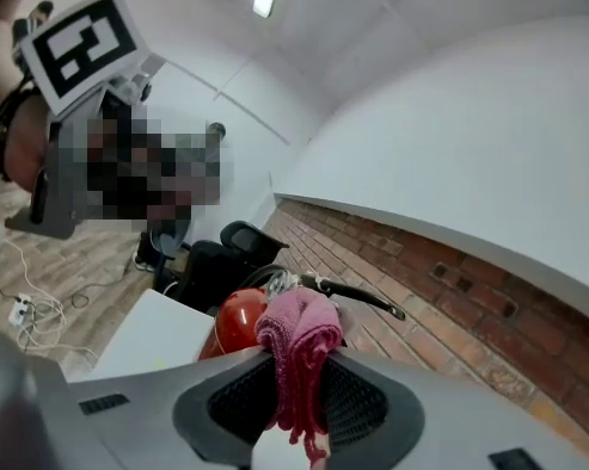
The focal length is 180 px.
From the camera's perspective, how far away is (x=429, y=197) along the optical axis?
374 mm

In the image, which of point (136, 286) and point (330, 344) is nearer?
point (330, 344)

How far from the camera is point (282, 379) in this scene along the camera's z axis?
8.0cm

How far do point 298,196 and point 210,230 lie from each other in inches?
65.65

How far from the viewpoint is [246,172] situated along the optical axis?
2.447m

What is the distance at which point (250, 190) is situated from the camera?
99.03 inches

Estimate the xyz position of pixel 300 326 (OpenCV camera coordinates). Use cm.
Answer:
(0.3, 4.9, 8.9)

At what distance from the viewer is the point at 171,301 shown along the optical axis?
58.7 centimetres

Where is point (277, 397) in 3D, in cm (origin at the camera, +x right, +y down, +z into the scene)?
(-1.0, 9.2, 7.9)

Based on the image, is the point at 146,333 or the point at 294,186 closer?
the point at 146,333

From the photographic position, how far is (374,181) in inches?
23.92

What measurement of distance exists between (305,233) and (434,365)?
1043 millimetres

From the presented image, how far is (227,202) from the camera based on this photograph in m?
2.469

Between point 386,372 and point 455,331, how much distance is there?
1.346 ft

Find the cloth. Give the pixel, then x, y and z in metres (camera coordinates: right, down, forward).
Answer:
(300, 342), at (0.003, 0.055, 0.082)

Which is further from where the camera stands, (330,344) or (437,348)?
(437,348)

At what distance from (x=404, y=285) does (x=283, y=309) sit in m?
0.494

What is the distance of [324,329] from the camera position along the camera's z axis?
0.283ft
